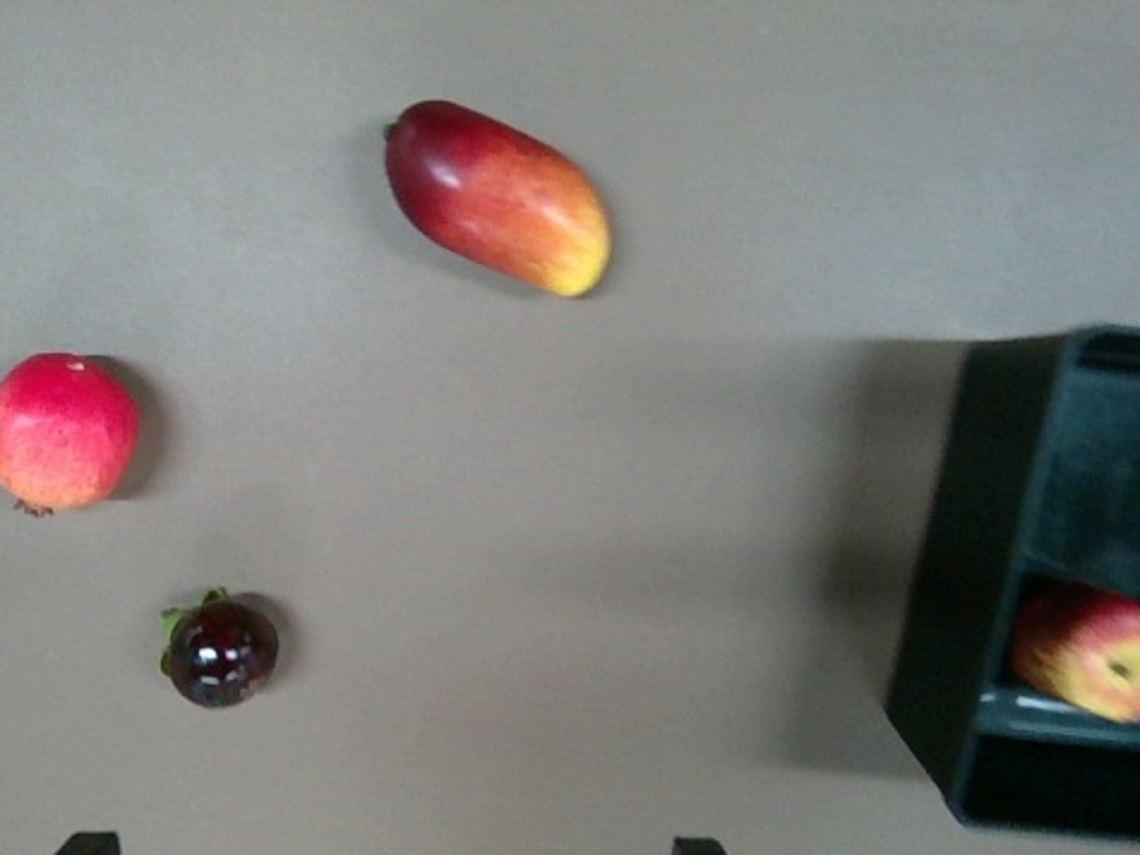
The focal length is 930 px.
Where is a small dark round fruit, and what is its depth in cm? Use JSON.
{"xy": [219, 644], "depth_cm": 49.7}
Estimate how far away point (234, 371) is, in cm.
50.9
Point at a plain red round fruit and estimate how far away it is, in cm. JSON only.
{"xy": [58, 426], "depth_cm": 45.5}
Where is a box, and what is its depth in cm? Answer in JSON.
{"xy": [1078, 462], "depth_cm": 50.9}
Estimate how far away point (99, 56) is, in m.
0.472
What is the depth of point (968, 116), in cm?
46.8
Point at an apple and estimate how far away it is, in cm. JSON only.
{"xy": [1095, 649], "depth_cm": 46.7}
